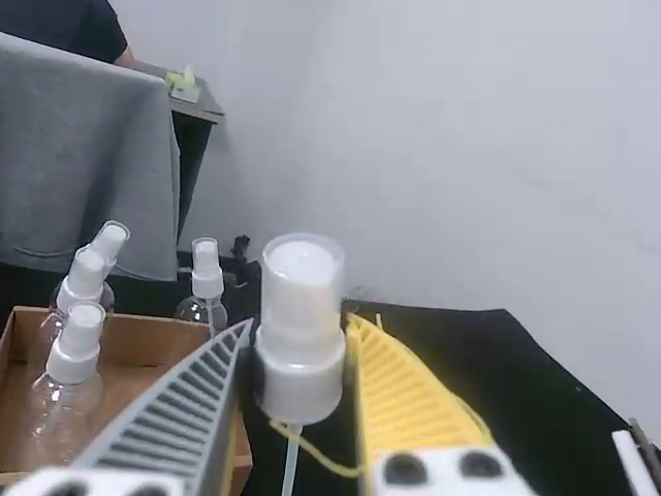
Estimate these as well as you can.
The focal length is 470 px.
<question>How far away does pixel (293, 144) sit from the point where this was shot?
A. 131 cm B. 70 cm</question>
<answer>A. 131 cm</answer>
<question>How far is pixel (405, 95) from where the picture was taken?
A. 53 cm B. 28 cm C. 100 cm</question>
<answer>C. 100 cm</answer>
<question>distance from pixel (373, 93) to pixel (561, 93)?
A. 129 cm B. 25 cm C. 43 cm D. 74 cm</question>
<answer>C. 43 cm</answer>
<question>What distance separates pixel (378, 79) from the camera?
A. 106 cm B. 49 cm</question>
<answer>A. 106 cm</answer>
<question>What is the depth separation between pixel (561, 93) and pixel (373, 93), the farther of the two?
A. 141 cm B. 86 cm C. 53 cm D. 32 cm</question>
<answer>D. 32 cm</answer>
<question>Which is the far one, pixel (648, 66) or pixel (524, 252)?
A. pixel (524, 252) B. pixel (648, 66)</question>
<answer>A. pixel (524, 252)</answer>
